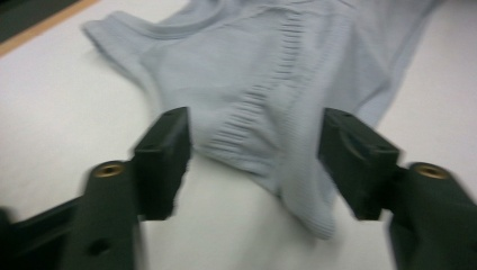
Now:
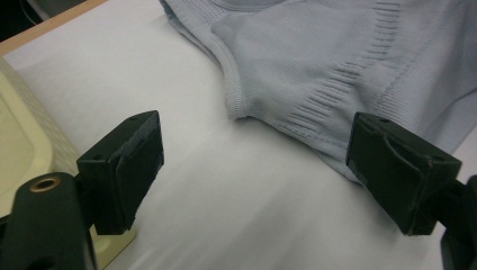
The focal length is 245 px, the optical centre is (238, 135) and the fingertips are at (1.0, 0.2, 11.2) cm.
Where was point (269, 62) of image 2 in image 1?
[189, 91]
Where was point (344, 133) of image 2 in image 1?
[263, 151]
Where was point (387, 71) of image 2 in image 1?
[288, 91]
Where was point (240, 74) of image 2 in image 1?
[163, 106]
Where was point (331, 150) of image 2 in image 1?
[253, 168]
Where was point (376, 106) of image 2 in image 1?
[283, 124]
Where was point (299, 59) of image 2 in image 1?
[218, 84]
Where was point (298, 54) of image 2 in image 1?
[217, 80]
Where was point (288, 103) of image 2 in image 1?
[207, 130]
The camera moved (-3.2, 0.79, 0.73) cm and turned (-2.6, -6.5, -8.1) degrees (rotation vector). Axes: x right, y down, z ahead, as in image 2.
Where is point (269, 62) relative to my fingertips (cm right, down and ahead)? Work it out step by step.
Match in image 1: (189, 91)
Lens distortion: small
Corrected for the turn = (189, 91) rotated by (2.6, 6.5, 8.1) degrees = (224, 76)
Parallax in x = 224 - 269 = -45 px
Pixels from centre = 224 - 238 = -14 px
Depth = (focal length * move right - pixels from centre * move ahead) / parallax = (245 * (-3.2) - (-14) * 0.73) / (-45) = (-784 - (-10.22)) / (-45) = -773.78 / (-45) = 17.2 cm
Right of the camera = (x - centre x) * depth / focal length = (269 - 238) * 17.2 / 245 = 2.2 cm
Down from the camera = (y - centre y) * depth / focal length = (62 - 135) * 17.2 / 245 = -5.1 cm
From the fingertips = (right, down, depth) - fingertips = (2.2, -5.1, 17.2) - (1.0, 0.2, 11.2) = (1.2, -5.3, 6.0) cm
Between the fingers? no
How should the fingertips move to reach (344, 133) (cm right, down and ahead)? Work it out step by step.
Match in image 1: (263, 151)
Lens distortion: small
Corrected for the turn = (263, 151) rotated by (2.6, 6.5, 8.1) degrees = (290, 145)
Parallax in x = 290 - 344 = -54 px
Pixels from centre = 290 - 238 = 52 px
Depth = (focal length * move right - pixels from centre * move ahead) / parallax = (245 * (-3.2) - 52 * 0.73) / (-54) = (-784 - 37.96) / (-54) = -821.96 / (-54) = 15.2 cm
Right of the camera = (x - centre x) * depth / focal length = (344 - 238) * 15.2 / 245 = 6.6 cm
Down from the camera = (y - centre y) * depth / focal length = (133 - 135) * 15.2 / 245 = -0.1 cm
From the fingertips = (right, down, depth) - fingertips = (6.6, -0.1, 15.2) - (1.0, 0.2, 11.2) = (5.6, -0.3, 4.0) cm
Between the fingers? no
